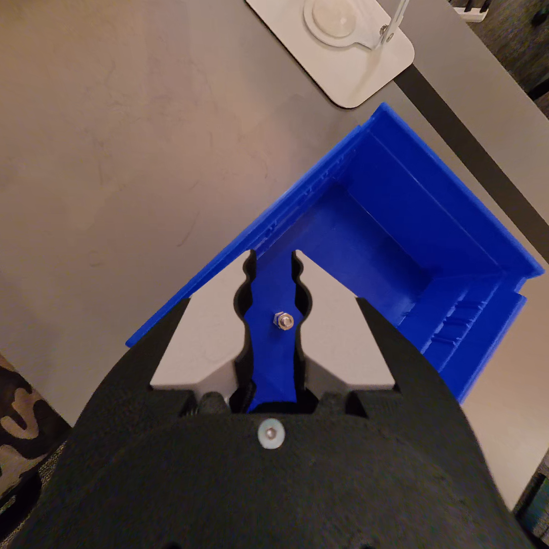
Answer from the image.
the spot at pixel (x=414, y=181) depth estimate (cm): 22.9
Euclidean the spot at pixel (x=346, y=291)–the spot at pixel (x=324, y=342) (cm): 3.1
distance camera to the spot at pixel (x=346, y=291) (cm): 9.8
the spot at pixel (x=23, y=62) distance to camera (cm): 25.3
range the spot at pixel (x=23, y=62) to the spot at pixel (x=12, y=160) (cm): 11.4
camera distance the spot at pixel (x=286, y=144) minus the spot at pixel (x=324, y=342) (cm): 22.0
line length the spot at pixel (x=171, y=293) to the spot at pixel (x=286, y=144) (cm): 23.1
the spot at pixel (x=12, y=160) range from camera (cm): 24.1
